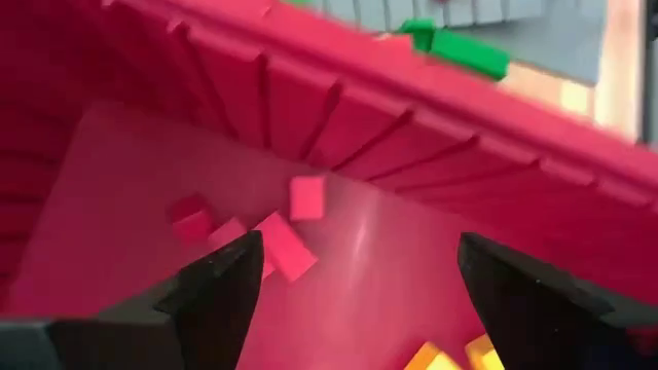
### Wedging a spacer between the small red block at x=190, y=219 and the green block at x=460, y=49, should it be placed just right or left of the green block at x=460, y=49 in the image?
left

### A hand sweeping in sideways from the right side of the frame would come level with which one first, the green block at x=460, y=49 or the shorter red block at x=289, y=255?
the green block

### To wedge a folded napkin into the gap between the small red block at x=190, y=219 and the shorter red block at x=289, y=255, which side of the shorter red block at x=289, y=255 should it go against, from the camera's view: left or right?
left

